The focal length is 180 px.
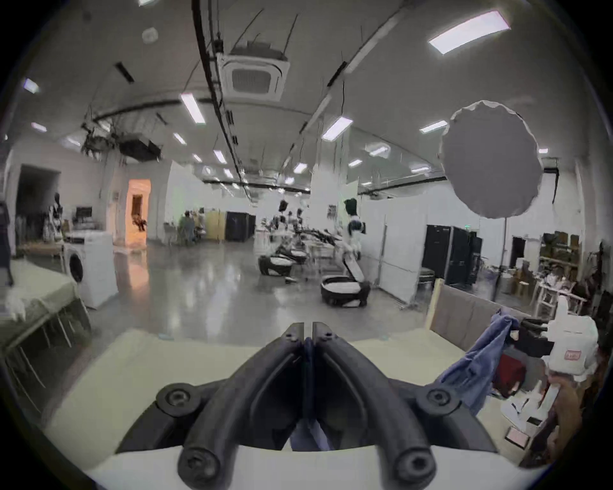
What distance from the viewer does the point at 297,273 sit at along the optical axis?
4.09 m

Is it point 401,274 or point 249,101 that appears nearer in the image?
point 401,274

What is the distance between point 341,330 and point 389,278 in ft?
5.47

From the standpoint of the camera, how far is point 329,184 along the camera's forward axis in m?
5.85

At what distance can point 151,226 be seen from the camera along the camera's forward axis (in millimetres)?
4940

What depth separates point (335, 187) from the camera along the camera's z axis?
19.307ft

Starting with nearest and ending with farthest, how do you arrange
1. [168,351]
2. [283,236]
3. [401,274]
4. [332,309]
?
[168,351], [332,309], [401,274], [283,236]

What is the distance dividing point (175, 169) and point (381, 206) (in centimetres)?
691.8

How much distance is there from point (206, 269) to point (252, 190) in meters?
5.29

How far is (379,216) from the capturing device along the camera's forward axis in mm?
3468

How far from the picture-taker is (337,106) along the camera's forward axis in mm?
4749

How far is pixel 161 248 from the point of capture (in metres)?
4.79

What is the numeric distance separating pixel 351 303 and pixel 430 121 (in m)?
6.36

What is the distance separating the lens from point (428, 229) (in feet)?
12.67

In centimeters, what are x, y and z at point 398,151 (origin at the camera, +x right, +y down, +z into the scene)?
(413.3, -424.6, 678.6)

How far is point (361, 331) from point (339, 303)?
61.8cm

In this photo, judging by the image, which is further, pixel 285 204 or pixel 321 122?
pixel 321 122

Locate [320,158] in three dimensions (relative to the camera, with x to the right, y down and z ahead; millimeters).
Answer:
(463, -2950, 5694)

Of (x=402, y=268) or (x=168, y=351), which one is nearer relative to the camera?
(x=168, y=351)

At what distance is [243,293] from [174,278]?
4.755 feet

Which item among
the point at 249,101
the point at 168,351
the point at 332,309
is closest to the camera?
the point at 168,351

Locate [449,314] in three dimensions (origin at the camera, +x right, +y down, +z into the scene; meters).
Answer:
(0.961, 0.463, 0.922)

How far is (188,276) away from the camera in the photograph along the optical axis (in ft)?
9.83
